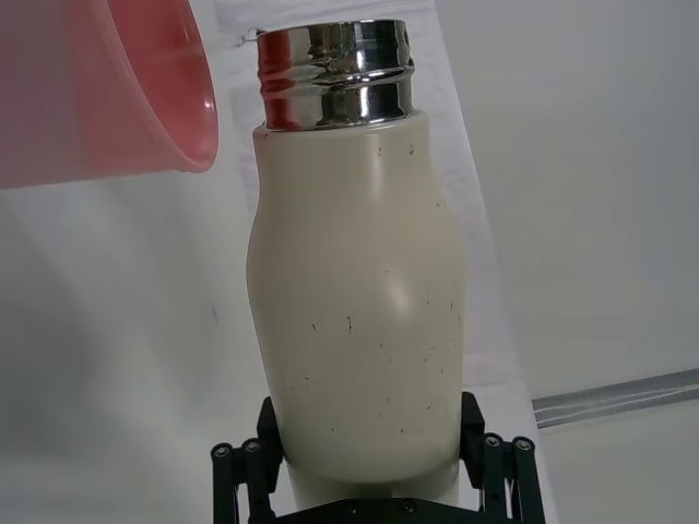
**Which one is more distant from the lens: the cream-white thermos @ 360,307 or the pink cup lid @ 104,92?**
Farther: the cream-white thermos

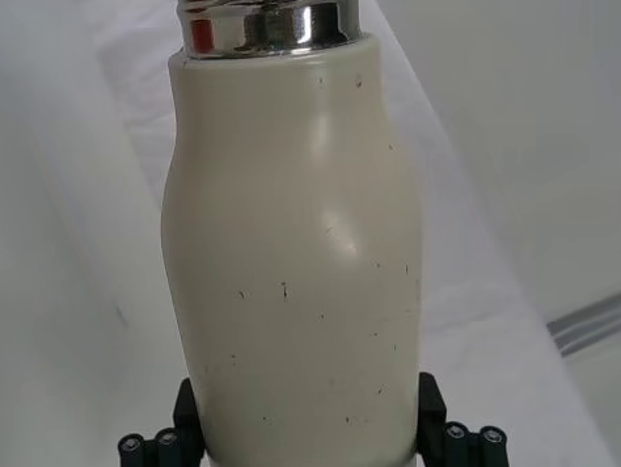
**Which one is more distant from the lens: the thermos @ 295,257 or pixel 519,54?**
Farther: pixel 519,54

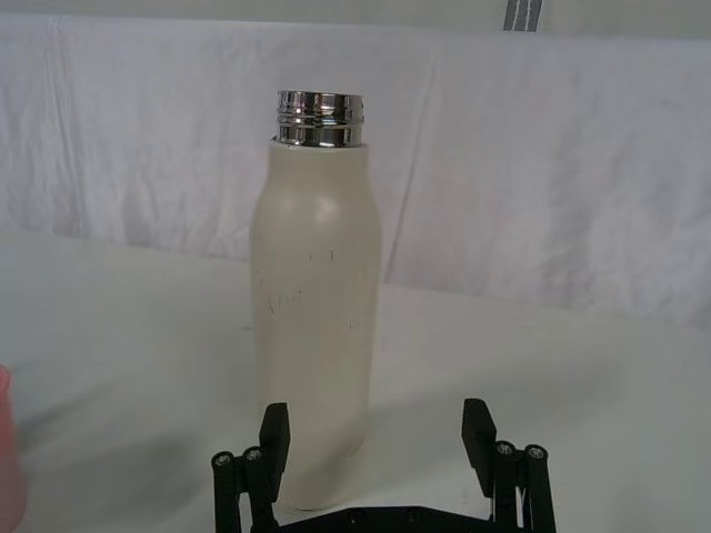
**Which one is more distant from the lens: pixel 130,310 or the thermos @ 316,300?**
Farther: pixel 130,310

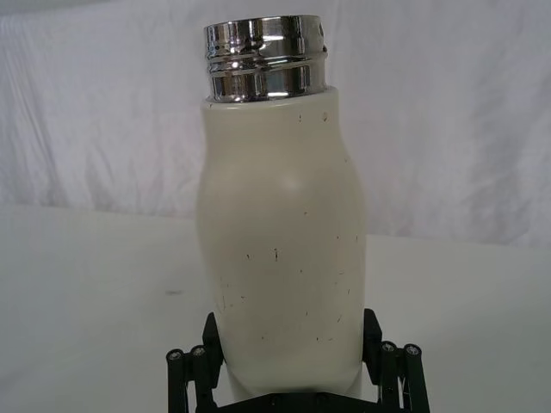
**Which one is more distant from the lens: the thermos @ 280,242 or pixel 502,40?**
Farther: pixel 502,40

